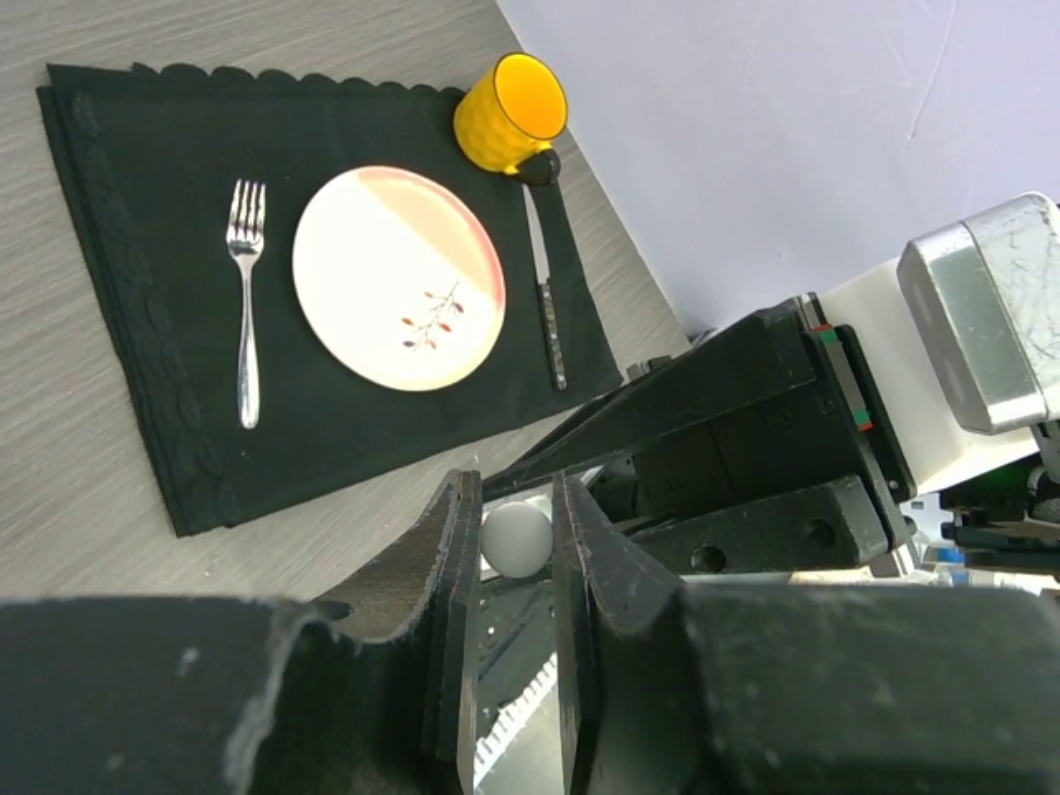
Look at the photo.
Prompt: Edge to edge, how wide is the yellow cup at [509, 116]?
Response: 4.4 inches

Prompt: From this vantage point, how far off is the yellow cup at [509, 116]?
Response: 23.8 inches

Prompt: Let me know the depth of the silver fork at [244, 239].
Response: 20.4 inches

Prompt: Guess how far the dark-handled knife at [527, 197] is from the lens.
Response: 27.8 inches

